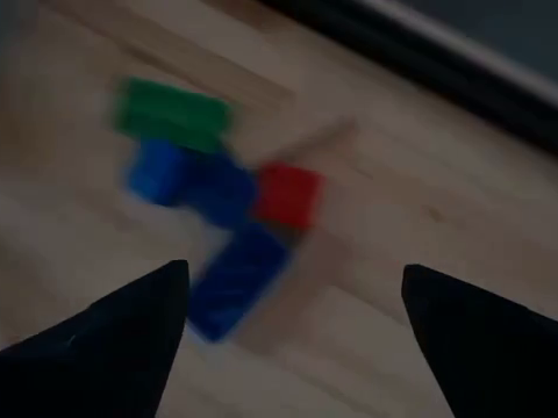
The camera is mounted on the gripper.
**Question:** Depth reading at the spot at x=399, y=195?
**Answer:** 0.229 m from the camera.

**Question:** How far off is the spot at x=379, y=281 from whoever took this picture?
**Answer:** The spot at x=379, y=281 sits about 0.224 m away.

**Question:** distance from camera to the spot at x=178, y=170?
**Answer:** It's roughly 0.198 m from the lens.

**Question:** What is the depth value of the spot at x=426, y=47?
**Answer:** I'd estimate 0.217 m.

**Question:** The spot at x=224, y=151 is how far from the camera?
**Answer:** Somewhere near 0.208 m.

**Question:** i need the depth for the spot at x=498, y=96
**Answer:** The camera is 0.217 m from the spot at x=498, y=96.

